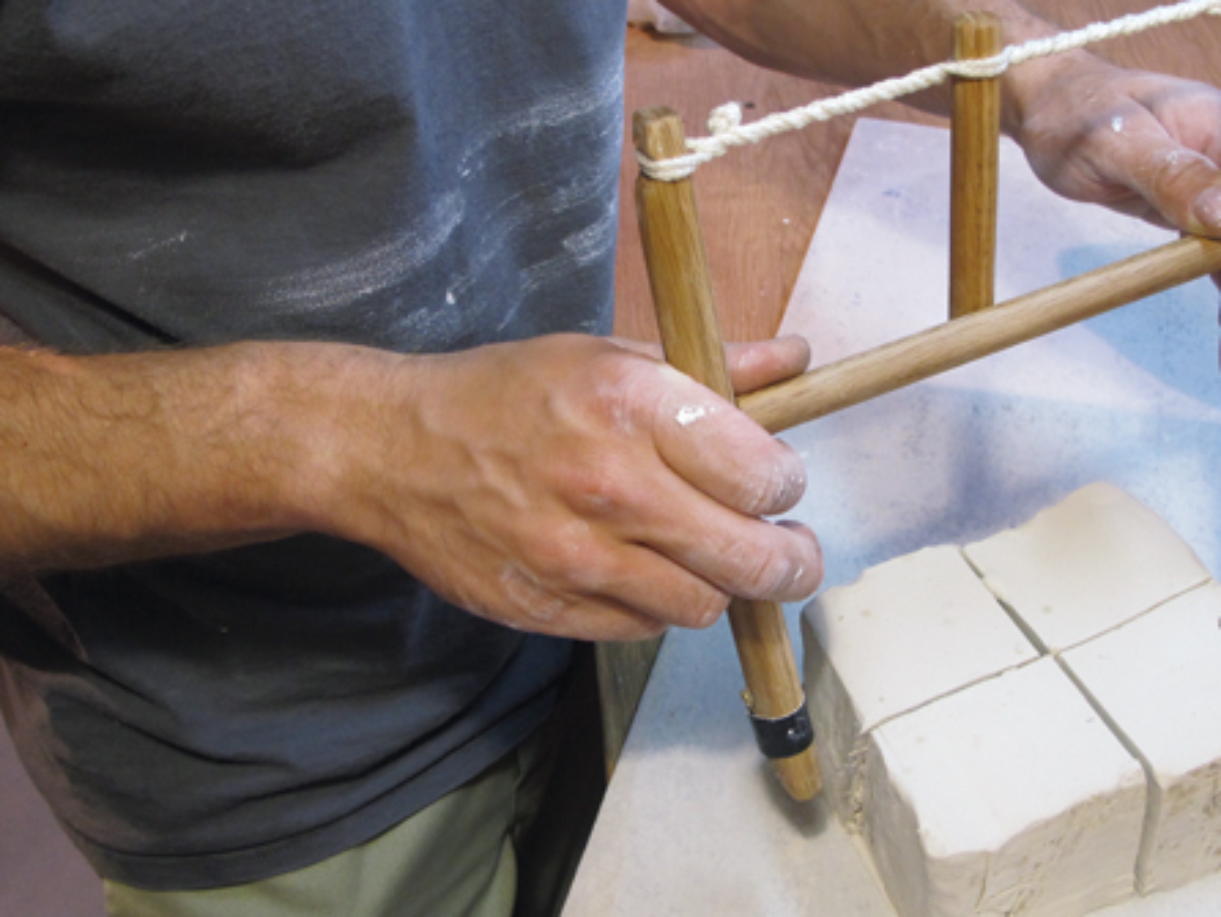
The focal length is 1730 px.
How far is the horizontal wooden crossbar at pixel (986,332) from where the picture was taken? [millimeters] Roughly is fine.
588 mm
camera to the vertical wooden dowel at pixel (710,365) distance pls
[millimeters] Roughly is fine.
535 mm
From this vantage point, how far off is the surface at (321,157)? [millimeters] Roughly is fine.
552 mm
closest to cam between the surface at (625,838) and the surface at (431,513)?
the surface at (431,513)
